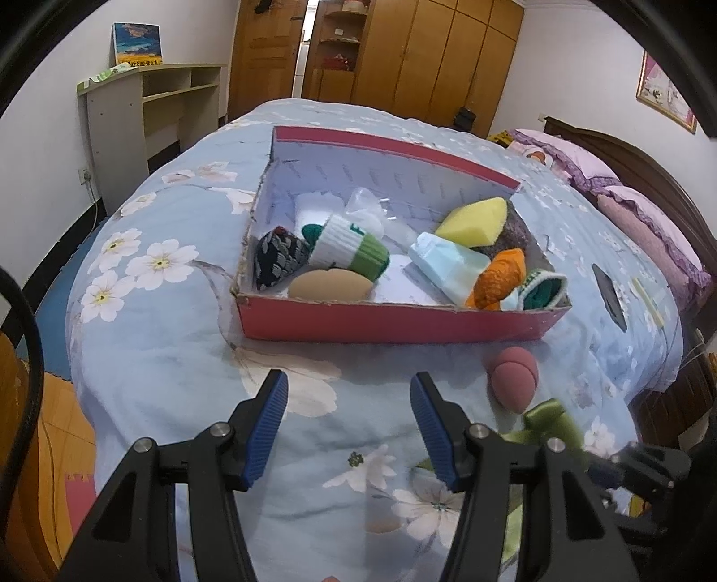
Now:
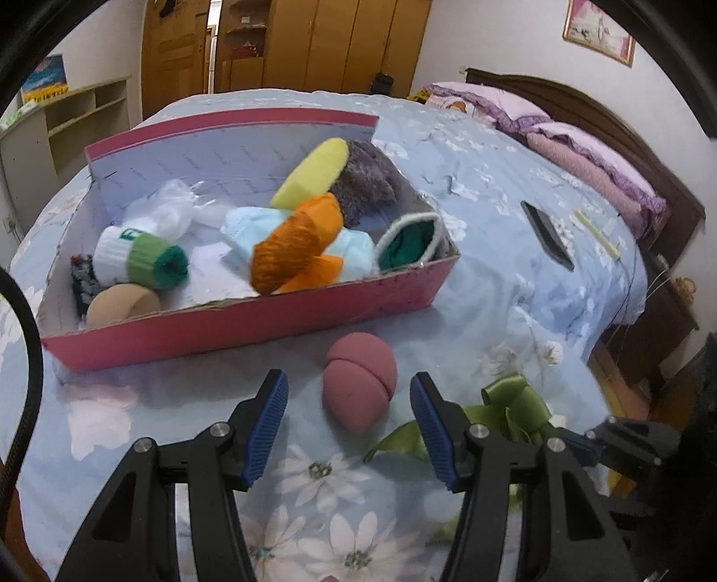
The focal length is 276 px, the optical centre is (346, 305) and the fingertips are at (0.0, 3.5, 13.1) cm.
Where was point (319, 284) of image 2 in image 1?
[497, 308]
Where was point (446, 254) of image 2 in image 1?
[563, 304]
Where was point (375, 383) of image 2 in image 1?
[533, 380]
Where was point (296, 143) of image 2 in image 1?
[458, 187]
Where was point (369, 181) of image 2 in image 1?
[516, 238]
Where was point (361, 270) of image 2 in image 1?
[510, 304]
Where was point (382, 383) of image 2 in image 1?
[535, 385]
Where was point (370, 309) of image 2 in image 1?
[514, 333]
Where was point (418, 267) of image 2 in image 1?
[551, 310]
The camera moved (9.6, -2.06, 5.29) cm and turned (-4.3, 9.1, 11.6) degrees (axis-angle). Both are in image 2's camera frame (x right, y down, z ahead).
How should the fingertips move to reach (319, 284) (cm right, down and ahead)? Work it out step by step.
In image 1: (497, 308)
Lens distortion: too large to triangulate
Depth ≈ 15.0 cm
Right of the camera = (x - centre x) × depth / focal length = (319 - 346) × 15.0 / 276 = -1.5 cm
Down from the camera = (y - centre y) × depth / focal length = (284 - 305) × 15.0 / 276 = -1.1 cm
From the fingertips = (right, down, depth) - fingertips = (-1.5, -1.1, 15.0) - (0.0, 3.5, 13.1) = (-1.5, -4.6, 1.9) cm
Would the fingertips close on that exact spot? no
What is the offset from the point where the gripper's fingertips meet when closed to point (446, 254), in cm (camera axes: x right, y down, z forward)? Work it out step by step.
In image 1: (563, 304)
Lens distortion: too large to triangulate
Depth ≈ 16.8 cm
Right of the camera ≈ 6.5 cm
Down from the camera ≈ -3.3 cm
From the fingertips = (right, down, depth) - fingertips = (6.5, -3.3, 16.8) - (0.0, 3.5, 13.1) = (6.5, -6.8, 3.7) cm
Would the fingertips close on that exact spot? no
